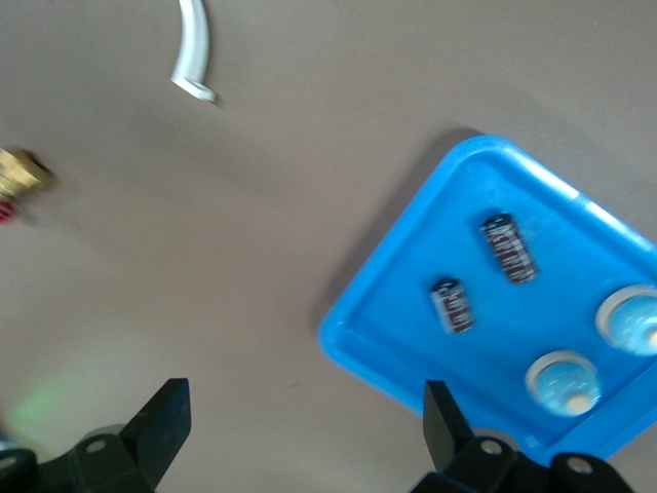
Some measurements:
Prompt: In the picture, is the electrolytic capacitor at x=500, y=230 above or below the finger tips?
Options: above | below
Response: above

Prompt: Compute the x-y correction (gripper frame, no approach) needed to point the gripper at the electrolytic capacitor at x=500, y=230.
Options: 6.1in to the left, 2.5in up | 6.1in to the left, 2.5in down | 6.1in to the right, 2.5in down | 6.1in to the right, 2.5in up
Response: 6.1in to the right, 2.5in up

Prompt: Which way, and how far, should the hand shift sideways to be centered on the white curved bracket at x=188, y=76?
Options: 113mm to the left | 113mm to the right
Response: 113mm to the left

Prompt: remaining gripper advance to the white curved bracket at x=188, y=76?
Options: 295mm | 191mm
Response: 191mm

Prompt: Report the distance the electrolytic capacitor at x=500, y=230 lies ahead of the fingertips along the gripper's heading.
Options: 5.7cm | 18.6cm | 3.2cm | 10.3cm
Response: 18.6cm

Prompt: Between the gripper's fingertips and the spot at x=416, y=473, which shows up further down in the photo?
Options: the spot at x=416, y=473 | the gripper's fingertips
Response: the spot at x=416, y=473

